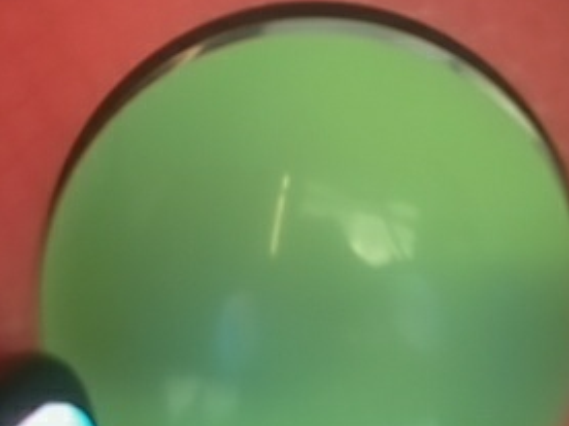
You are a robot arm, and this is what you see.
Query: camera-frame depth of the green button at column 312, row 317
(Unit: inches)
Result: That's 3.3 inches.
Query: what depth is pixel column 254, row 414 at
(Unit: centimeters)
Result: The camera is 8.5 centimeters from pixel column 254, row 414.
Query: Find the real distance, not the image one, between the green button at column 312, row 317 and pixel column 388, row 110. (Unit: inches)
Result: They're about 1.1 inches apart.
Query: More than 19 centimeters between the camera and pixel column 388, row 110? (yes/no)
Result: No
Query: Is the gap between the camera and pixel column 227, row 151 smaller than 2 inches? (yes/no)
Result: No
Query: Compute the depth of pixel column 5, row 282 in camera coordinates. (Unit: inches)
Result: Close to 4.7 inches.
